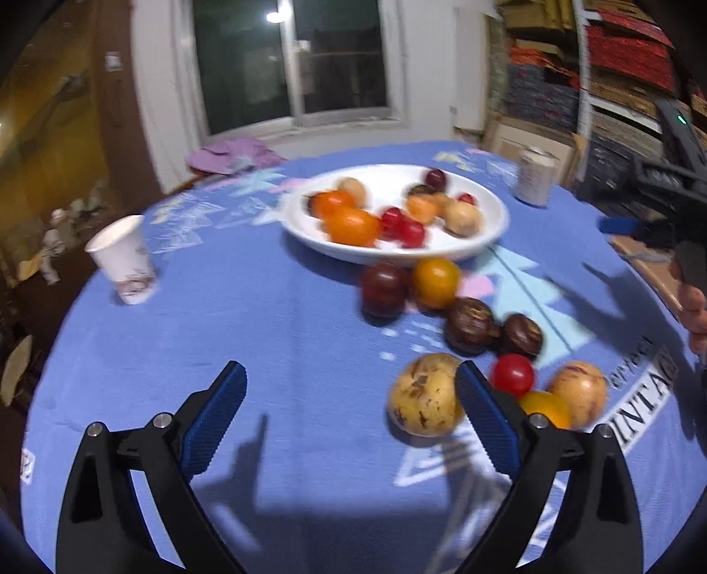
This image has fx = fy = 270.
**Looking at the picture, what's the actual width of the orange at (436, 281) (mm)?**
34 mm.

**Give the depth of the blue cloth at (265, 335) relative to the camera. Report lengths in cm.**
20 cm.

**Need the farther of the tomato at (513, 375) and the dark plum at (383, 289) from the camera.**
The dark plum.

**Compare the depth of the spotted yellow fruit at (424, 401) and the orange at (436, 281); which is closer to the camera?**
The spotted yellow fruit.

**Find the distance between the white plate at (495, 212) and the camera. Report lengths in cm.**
27 cm.

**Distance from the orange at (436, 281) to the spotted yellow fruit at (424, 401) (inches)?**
4 in.

